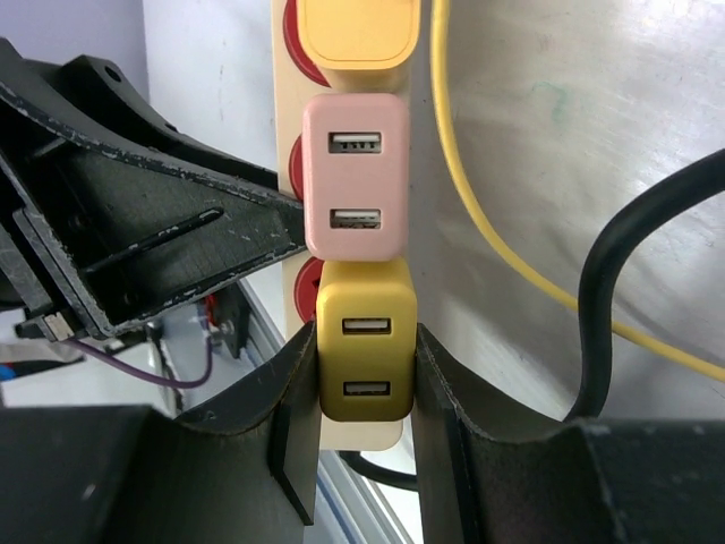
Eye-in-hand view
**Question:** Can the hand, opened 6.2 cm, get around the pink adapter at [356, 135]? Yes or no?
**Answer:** Yes.

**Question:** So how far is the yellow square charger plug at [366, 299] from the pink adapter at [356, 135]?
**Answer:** 4.0 cm.

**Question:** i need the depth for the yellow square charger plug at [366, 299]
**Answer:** 11.3 cm.

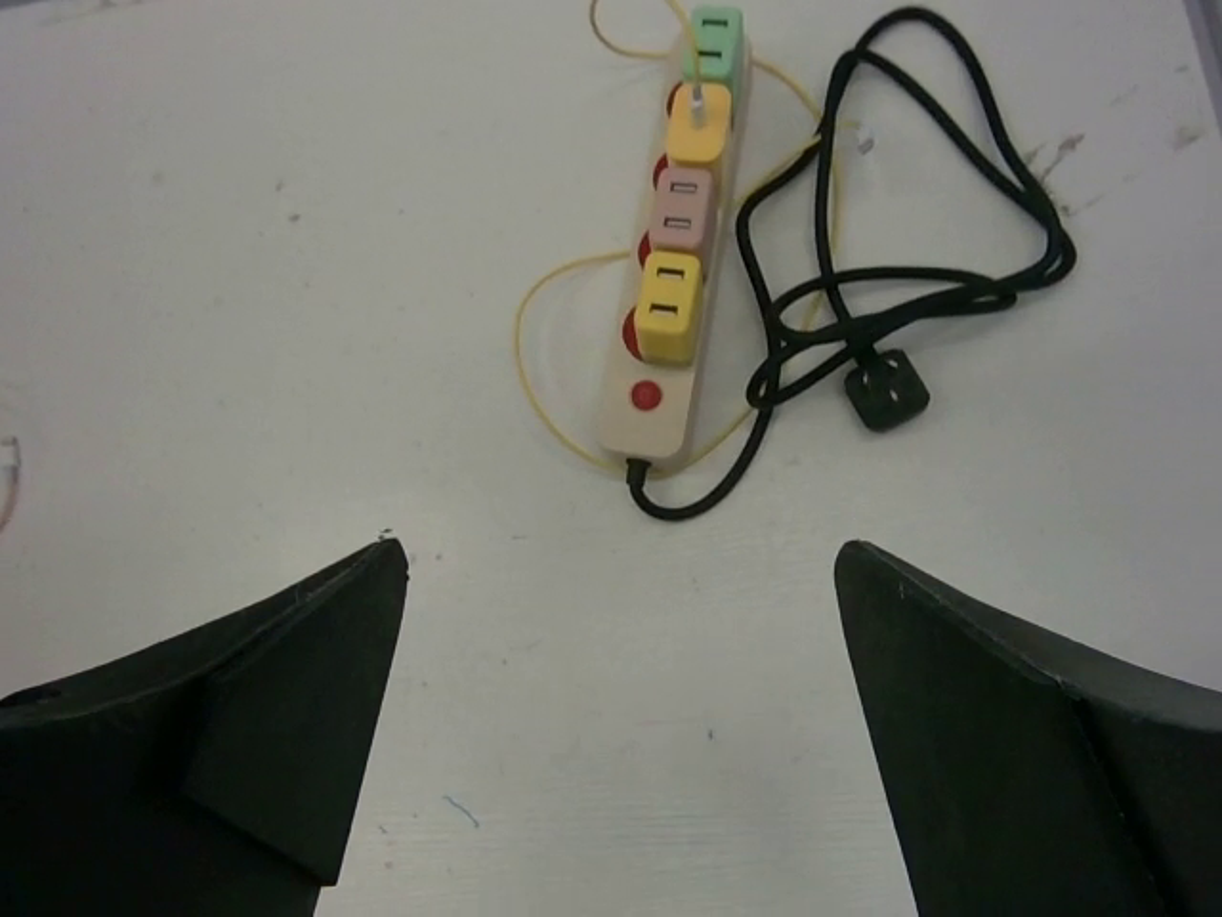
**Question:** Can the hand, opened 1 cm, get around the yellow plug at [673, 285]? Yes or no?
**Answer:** No.

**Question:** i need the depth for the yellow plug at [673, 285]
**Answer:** 34.0 cm.

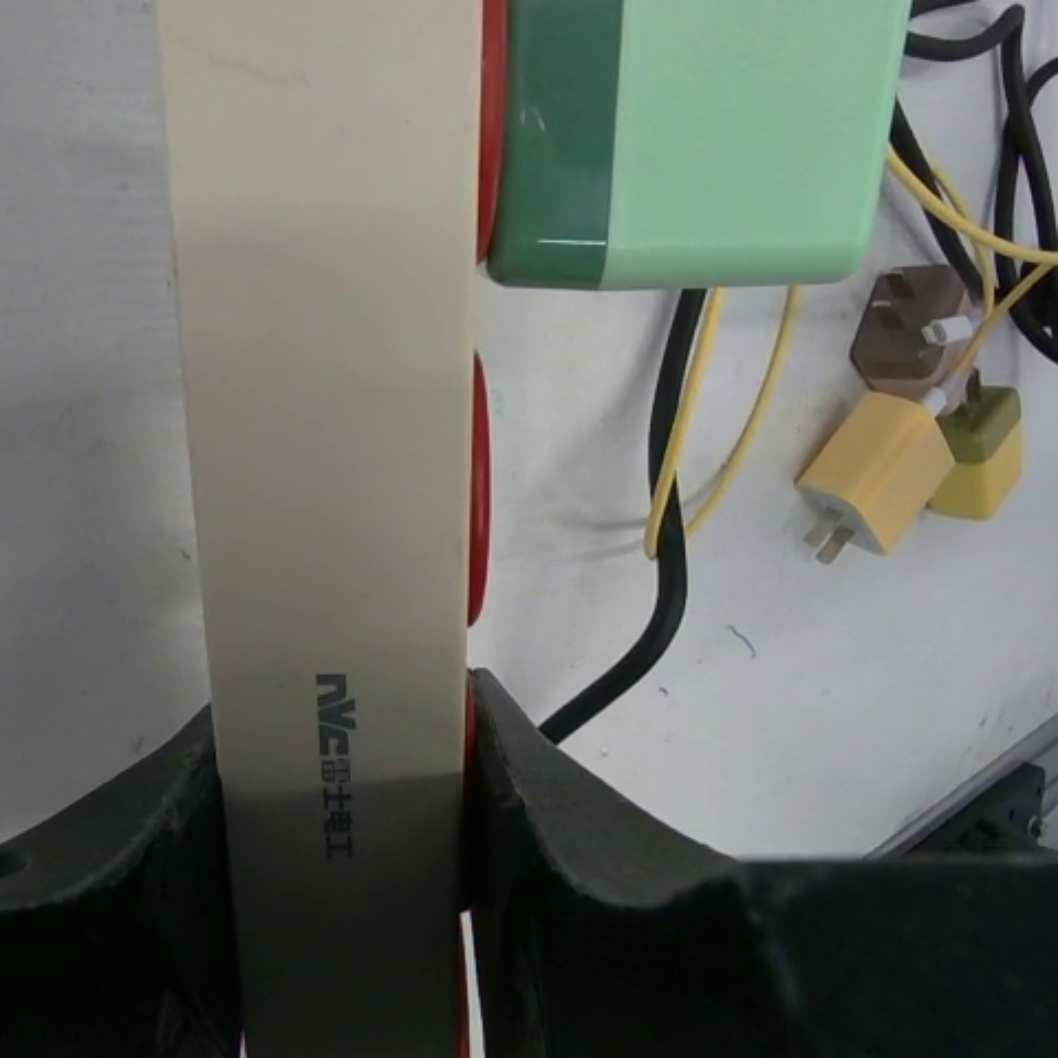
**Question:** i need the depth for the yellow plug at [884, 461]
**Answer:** 29.1 cm.

